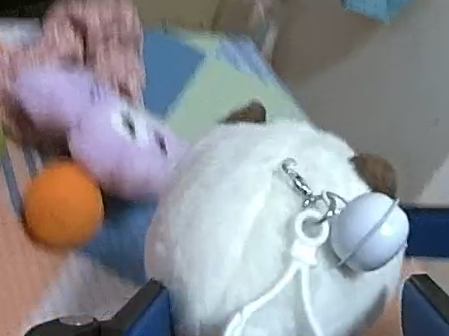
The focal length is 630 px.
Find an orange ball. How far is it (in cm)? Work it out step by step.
Position in the image: (63, 204)
Edge pixels: (31, 178), (92, 239)
Size in the image = sqrt((92 - 31)^2 + (239 - 178)^2) = 86 px
Real size: about 4.2 cm
Distance from the camera = focal length * real size / size in the image = 630 * 4.2 / 86 = 30.8 cm
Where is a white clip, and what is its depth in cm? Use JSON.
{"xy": [305, 238], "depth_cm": 13.7}
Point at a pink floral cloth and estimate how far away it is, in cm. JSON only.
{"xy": [95, 38], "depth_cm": 37.3}
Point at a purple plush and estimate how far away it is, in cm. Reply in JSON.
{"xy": [104, 129], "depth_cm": 30.1}
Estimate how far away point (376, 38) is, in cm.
108.5
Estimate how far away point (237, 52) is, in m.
0.52
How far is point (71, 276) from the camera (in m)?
0.29
